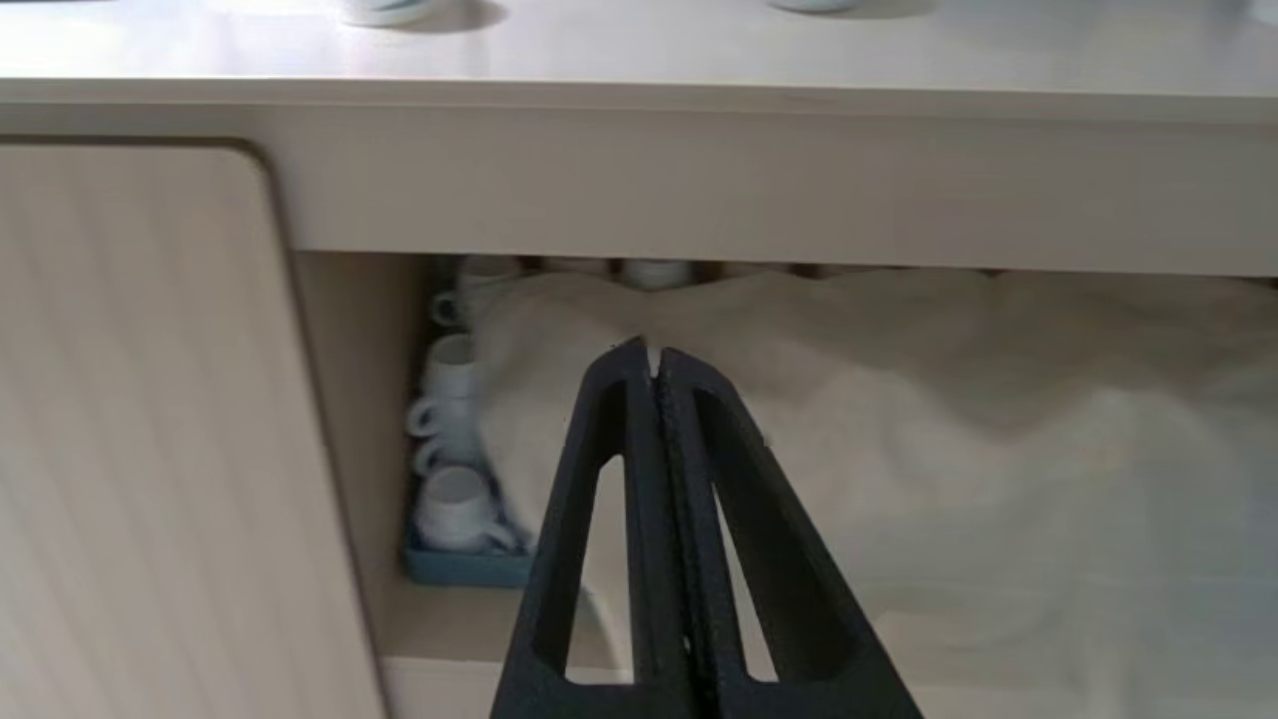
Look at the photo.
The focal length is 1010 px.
Operator: Does the white mug located at (459, 519) fit in 20 centimetres of space side to side? Reply YES or NO.
Robot: YES
